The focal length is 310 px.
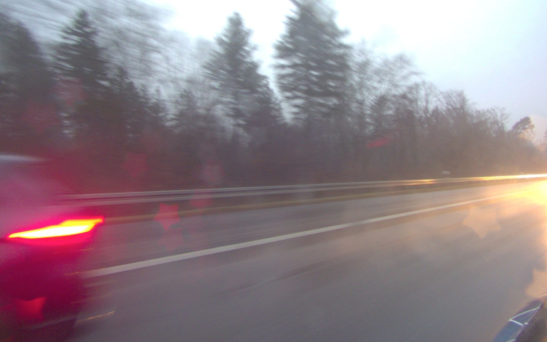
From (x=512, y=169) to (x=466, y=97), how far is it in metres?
15.4

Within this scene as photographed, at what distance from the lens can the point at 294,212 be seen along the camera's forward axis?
33.9 ft

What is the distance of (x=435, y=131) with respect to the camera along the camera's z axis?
149ft

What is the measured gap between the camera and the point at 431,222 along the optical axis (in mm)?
8627

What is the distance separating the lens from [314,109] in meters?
38.5

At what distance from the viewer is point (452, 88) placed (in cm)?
6977

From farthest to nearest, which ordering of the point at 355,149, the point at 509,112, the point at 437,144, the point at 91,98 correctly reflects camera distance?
the point at 509,112
the point at 355,149
the point at 437,144
the point at 91,98

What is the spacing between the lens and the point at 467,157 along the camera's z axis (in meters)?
43.9

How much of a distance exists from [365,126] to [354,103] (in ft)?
20.2

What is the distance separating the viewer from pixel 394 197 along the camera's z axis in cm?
1572

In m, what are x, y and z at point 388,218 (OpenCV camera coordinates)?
(3.30, 1.32, 9.14)

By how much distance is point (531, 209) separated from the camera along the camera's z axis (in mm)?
11507

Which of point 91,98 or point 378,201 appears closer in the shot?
point 378,201

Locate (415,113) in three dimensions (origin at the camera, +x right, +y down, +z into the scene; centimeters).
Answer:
(1937, -752, 4323)

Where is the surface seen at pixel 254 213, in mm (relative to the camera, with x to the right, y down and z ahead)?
(-613, 1317, 10260)

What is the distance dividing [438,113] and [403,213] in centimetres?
3824

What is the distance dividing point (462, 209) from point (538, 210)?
2.71m

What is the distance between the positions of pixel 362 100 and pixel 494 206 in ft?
123

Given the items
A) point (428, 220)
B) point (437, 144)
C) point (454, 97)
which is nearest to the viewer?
point (428, 220)

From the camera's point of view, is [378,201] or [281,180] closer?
[378,201]

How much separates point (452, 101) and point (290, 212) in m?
71.9

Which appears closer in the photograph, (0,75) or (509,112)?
(0,75)

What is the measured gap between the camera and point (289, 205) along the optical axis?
12060 mm
